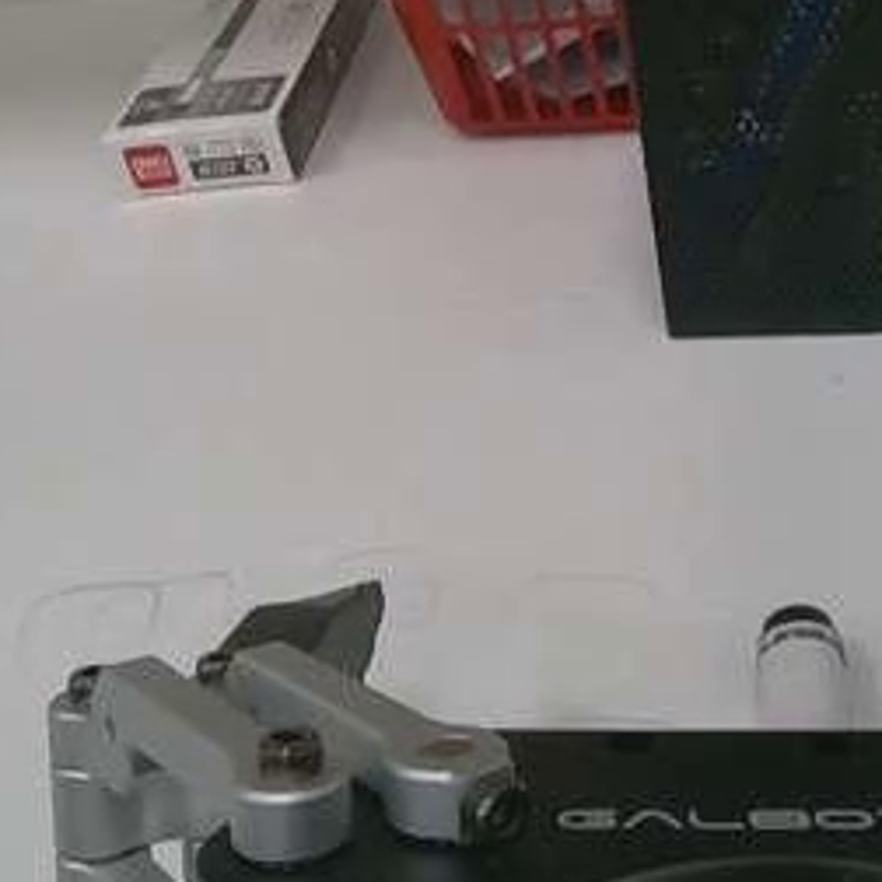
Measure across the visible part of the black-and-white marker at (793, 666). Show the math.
Actual size ≈ 1.7 cm
Edge pixels: (754, 666), (852, 666)
Apparent size = 852 − 754 = 98 px
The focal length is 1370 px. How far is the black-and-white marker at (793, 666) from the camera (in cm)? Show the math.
Depth = focal length × actual size ÷ apparent size = 1370 × 1.7 ÷ 98 = 23.8 cm
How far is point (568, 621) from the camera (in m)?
0.264
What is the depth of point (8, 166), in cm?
46.3
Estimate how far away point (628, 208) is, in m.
0.385
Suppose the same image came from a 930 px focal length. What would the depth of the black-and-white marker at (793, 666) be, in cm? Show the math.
Depth = focal length × actual size ÷ apparent size = 930 × 1.7 ÷ 98 = 16.1 cm
